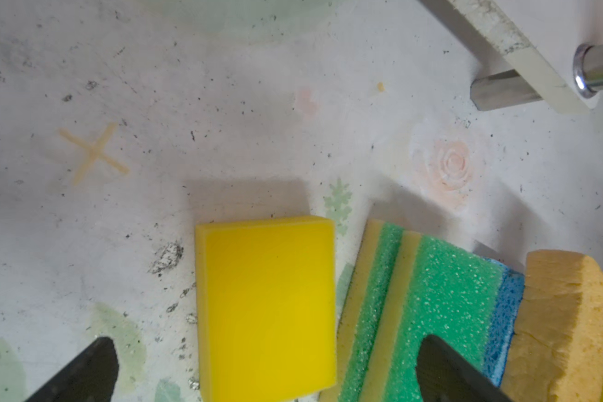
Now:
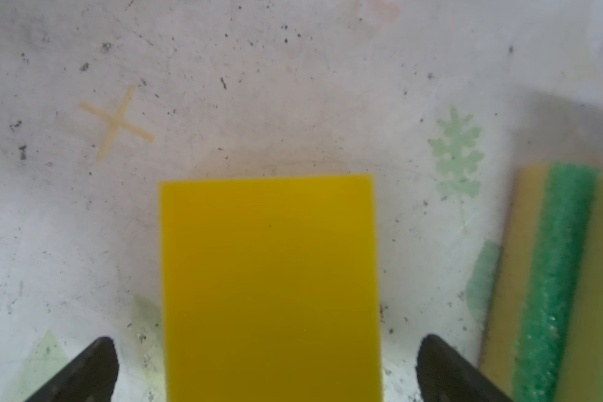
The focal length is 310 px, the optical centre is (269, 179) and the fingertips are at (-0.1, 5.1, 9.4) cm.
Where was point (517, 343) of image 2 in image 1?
[356, 326]
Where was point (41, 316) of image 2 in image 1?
out of view
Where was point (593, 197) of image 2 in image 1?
[400, 243]
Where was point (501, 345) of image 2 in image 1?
[348, 327]
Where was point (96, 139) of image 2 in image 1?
[73, 165]
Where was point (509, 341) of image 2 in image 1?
[352, 324]
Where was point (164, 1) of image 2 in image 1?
[150, 58]
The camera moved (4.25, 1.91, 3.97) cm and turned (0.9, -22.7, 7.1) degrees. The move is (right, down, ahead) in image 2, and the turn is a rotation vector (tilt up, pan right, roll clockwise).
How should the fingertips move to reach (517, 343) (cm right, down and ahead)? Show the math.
In image 1: (356, 326)
Lens distortion: small, but non-square pixels can throw off triangulation
Estimated depth ≈ 11.1 cm
Right of the camera ≈ 8.9 cm
Down from the camera ≈ 5.5 cm
Offset = (right, down, depth) − fingertips = (8.9, 5.5, 11.1) − (-0.1, 5.1, 9.4) = (9.0, 0.4, 1.7) cm
If I closed now, would that point be between the fingertips? no
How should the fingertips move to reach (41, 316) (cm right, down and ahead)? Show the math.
In image 1: out of view, so can't triangulate
Estimated depth ≈ 12.6 cm
Right of the camera ≈ -9.3 cm
Down from the camera ≈ 5.2 cm
Offset = (right, down, depth) − fingertips = (-9.3, 5.2, 12.6) − (-0.1, 5.1, 9.4) = (-9.2, 0.1, 3.2) cm
If I closed now, would that point be between the fingertips? no
